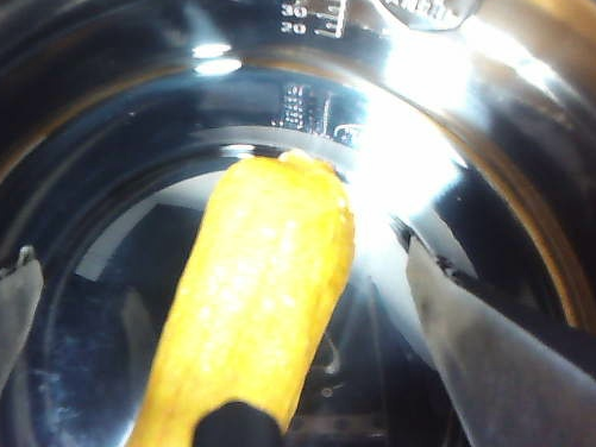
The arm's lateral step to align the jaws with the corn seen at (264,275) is 0.008 metres right.
